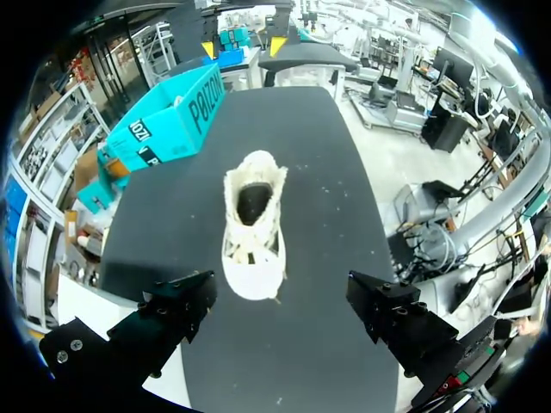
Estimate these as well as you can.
Wider than 40 mm? I mean the shoe at <253, 244>. Write 1 for yes and 0 for no.
1
The shoebox at <165, 128> is how far from the shoe at <253, 244>? [millimetres]
362
Could you check which is nearer to the camera, the shoe at <253, 244> or the shoebox at <165, 128>?
shoe
